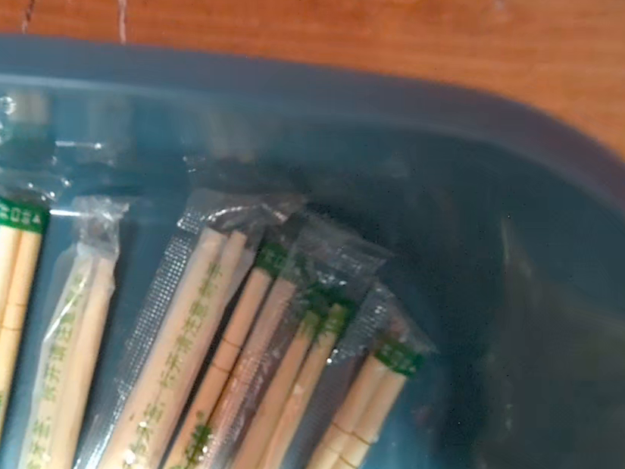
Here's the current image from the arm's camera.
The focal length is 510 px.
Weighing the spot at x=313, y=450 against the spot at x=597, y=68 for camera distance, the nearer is the spot at x=313, y=450.
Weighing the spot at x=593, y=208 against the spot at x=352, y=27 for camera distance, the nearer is the spot at x=593, y=208.
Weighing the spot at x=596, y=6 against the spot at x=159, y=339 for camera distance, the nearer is the spot at x=159, y=339.
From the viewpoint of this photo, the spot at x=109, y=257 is 11.1 cm away.
